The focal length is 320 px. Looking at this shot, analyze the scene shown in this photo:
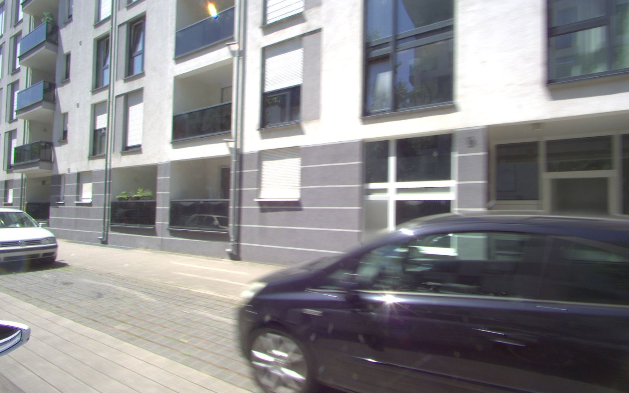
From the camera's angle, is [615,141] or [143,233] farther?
[143,233]

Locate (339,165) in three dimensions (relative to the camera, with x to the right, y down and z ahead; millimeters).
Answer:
(585, -851, 7680)

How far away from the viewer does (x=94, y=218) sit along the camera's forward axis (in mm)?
13686

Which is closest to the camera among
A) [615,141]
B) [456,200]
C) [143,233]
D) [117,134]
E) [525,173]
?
[456,200]

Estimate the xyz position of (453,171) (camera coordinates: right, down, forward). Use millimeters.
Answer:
(2767, -598, 6405)

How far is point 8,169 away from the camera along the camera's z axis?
19.4 metres

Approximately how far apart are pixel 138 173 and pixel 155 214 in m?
3.57

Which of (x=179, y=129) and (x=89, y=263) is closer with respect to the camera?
(x=89, y=263)

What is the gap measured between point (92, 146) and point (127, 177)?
2454mm

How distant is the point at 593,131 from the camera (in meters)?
7.07

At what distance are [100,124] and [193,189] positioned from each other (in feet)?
20.0

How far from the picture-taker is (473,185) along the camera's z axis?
6.16 metres

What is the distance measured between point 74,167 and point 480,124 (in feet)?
54.9

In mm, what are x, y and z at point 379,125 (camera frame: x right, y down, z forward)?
(1446, -1660, 7187)

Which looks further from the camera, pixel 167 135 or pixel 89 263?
pixel 167 135

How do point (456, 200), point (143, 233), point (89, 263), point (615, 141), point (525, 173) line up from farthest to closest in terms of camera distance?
point (143, 233)
point (525, 173)
point (89, 263)
point (615, 141)
point (456, 200)

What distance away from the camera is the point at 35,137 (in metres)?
17.9

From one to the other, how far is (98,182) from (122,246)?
3.70 metres

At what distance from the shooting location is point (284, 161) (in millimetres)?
8687

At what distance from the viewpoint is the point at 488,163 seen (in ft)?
21.0

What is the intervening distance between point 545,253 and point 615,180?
6.68 meters

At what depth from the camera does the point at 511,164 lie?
1088 cm

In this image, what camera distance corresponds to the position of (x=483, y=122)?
614 centimetres
